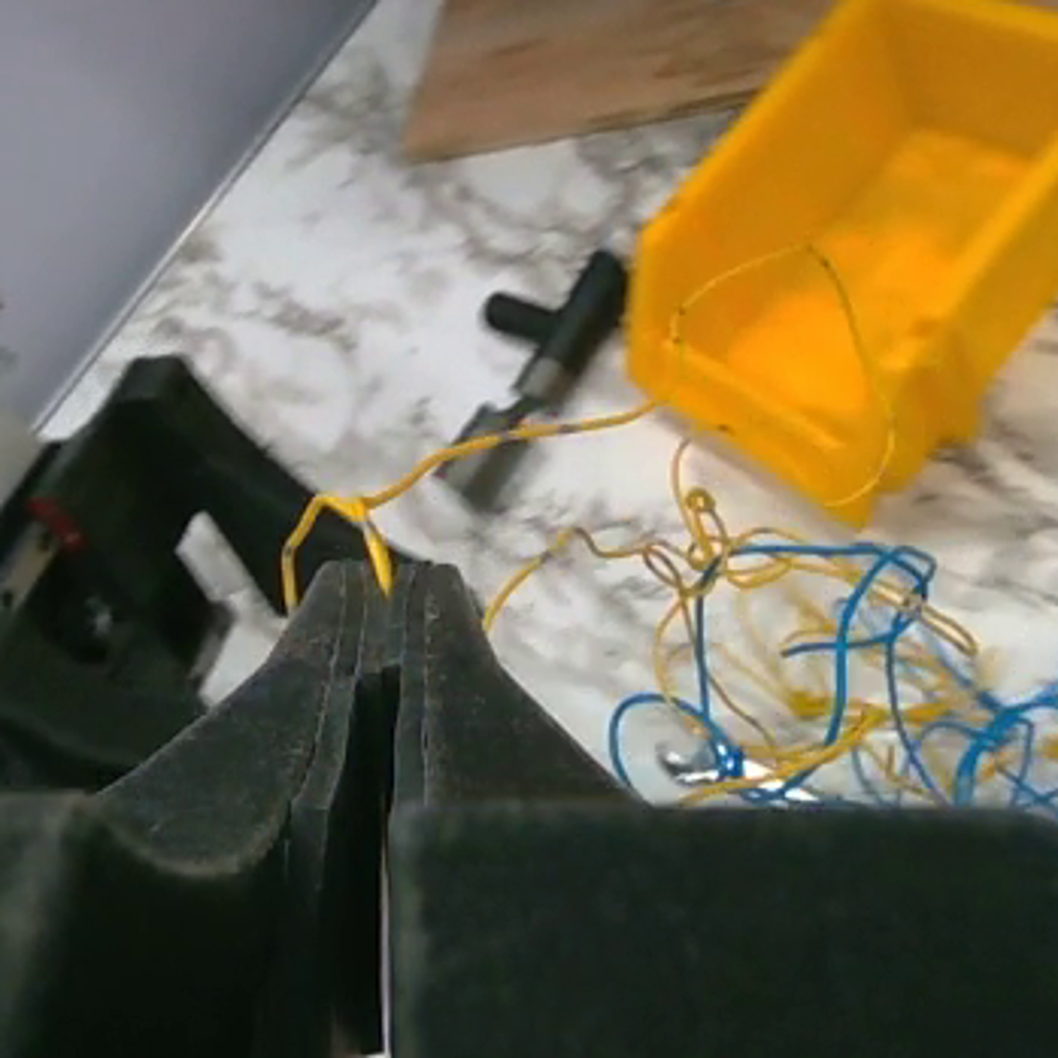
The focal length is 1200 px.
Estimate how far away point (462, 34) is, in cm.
67.6
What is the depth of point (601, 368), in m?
0.53
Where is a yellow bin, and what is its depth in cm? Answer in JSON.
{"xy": [904, 198], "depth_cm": 48.8}
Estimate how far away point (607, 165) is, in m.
0.59
